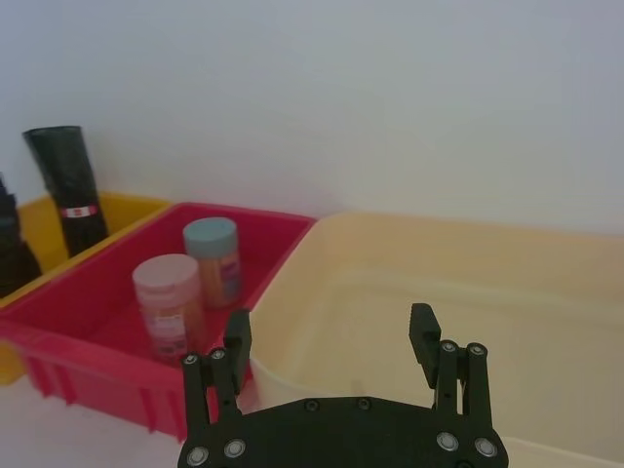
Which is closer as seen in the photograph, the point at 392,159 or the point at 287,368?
the point at 287,368

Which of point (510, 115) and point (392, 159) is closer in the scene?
point (510, 115)

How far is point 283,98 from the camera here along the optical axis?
39.3 centimetres

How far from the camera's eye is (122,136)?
45.7 centimetres

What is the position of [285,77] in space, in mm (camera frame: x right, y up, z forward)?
(-29, 157, 382)

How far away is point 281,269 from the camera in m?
0.310

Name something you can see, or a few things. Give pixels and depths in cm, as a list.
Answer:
- red-stickered roll (63, 186): 39.5 cm

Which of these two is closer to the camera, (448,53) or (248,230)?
(448,53)

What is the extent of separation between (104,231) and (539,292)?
1.571 feet

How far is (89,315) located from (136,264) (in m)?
0.068

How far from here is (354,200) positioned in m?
0.420

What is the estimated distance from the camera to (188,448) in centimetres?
10.0

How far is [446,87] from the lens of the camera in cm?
34.2

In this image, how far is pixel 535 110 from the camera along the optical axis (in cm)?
32.9

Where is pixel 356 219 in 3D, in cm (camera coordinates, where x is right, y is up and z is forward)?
(4.5, 1.5, 41.0)

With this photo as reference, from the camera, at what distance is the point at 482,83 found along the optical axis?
13.07 inches

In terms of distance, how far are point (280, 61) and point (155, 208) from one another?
8.88 inches

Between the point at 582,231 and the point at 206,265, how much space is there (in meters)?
0.356
